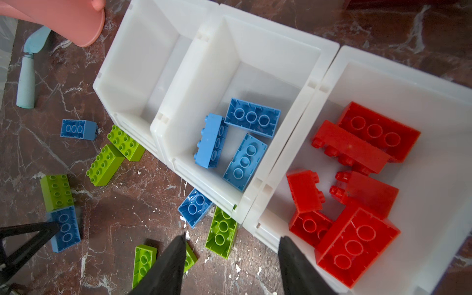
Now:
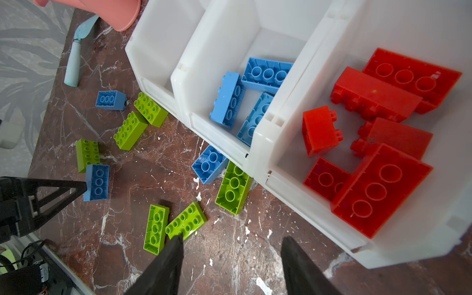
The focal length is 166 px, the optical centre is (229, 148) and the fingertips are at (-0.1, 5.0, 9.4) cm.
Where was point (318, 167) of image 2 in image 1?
[302, 214]
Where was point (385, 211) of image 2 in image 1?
[362, 265]
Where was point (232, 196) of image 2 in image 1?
[222, 240]
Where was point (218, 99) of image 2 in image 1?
[202, 141]
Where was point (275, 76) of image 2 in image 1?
[258, 119]
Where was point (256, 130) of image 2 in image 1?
[243, 188]
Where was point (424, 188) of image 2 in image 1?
[393, 245]
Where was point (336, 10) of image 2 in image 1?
[317, 81]
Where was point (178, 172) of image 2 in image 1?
[163, 209]
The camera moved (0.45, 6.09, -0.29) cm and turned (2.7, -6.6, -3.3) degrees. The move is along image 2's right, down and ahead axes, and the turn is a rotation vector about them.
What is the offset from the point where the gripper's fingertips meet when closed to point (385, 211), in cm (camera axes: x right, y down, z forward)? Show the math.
Same point in image 1: (362, 265)
Lens distortion: small
Without the rotation = (362, 265) rotated by (-2.7, 6.6, 3.3) degrees = (394, 300)
Parallax in y = 300 - 211 = 89 px
Pixels from centre = 300 - 148 = 152 px
Depth = (focal length · move down - pixels from centre · move ahead) / parallax = (166 · 6.09 - 152 · (-0.29)) / 89 = (1010.94 - (-44.08)) / 89 = 1055.02 / 89 = 11.9 cm
Right of the camera ≈ 11.2 cm
Down from the camera ≈ 4.2 cm
Offset = (right, down, depth) - fingertips = (11.2, 4.2, 11.9) - (-0.1, 5.0, 9.4) = (11.3, -0.8, 2.5) cm
Between the fingers? no
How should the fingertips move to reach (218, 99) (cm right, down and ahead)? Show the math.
Same point in image 1: (202, 141)
Lens distortion: small
Without the rotation = (202, 141) rotated by (-2.7, 6.6, 3.3) degrees = (222, 148)
Parallax in y = 148 - 99 = 49 px
Pixels from centre = 148 - 148 = 0 px
Depth = (focal length · move down - pixels from centre · move ahead) / parallax = (166 · 6.09 - 0 · (-0.29)) / 49 = (1010.94 - 0) / 49 = 1010.94 / 49 = 20.6 cm
Right of the camera ≈ -1.4 cm
Down from the camera ≈ -5.7 cm
Offset = (right, down, depth) - fingertips = (-1.4, -5.7, 20.6) - (-0.1, 5.0, 9.4) = (-1.3, -10.7, 11.2) cm
Between the fingers? no
